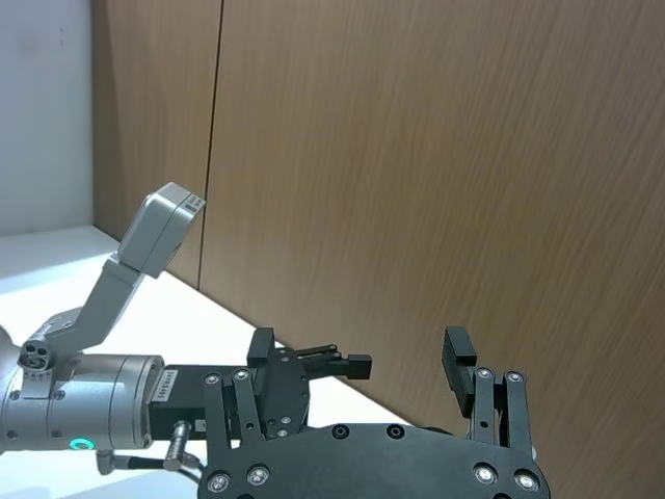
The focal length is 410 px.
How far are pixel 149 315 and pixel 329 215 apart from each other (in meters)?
0.338

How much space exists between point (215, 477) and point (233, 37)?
59.2 cm

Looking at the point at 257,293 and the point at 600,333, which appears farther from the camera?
the point at 257,293

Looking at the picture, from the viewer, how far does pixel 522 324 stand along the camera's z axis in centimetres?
42.3

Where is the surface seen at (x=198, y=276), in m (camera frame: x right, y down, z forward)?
(-0.240, 0.047, 0.724)

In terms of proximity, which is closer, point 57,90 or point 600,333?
point 600,333

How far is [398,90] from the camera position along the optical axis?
1.467ft

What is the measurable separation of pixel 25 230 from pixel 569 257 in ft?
3.125

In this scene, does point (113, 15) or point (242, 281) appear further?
point (113, 15)

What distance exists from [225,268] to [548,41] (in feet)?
1.748

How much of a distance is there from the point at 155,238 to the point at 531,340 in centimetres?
37.9

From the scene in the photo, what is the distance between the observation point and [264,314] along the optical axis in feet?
2.117

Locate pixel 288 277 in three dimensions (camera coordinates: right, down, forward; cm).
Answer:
(-6.7, 4.0, 59.9)

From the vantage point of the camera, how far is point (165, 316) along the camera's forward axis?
0.644 metres

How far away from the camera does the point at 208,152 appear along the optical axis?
643 millimetres

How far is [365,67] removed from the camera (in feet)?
1.521

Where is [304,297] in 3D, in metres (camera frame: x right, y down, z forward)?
(-0.042, 0.069, 0.590)

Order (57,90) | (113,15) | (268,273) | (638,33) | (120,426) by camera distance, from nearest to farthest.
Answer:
(120,426), (638,33), (268,273), (113,15), (57,90)

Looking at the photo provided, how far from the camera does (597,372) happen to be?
39.1cm

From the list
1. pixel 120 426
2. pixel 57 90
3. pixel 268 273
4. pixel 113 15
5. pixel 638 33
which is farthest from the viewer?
pixel 57 90

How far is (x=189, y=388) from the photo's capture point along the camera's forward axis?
0.255 meters

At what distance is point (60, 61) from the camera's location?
0.737 meters

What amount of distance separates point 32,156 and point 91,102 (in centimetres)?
15.2
